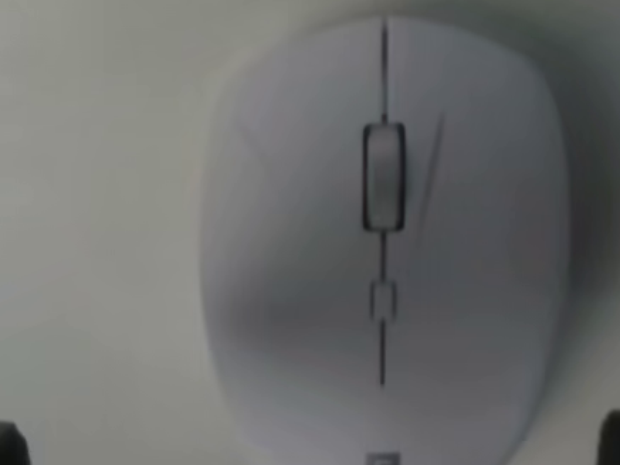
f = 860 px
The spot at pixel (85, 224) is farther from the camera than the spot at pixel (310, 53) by three centimetres.
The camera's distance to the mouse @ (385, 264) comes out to fourteen centimetres.
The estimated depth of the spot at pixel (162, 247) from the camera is seventeen centimetres.
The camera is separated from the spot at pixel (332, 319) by fourteen centimetres.
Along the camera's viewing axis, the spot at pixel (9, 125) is fifteen centimetres out.
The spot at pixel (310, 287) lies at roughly fourteen centimetres from the camera.
